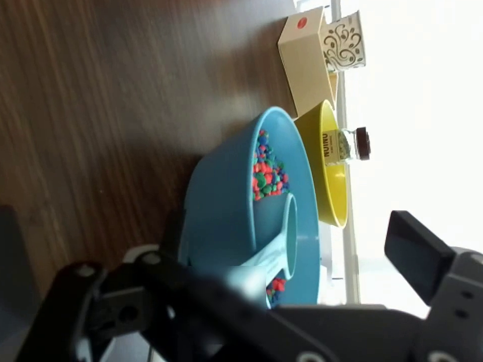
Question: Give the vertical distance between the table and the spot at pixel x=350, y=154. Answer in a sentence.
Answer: It's 88 mm up.

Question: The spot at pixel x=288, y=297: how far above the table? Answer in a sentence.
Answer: Its height is 44 mm.

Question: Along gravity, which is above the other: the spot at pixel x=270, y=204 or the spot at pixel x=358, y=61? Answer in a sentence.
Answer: It's the spot at pixel x=358, y=61.

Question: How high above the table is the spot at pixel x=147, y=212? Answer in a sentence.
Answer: Its height is 0 mm.

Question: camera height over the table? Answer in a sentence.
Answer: The camera is at 140 mm.

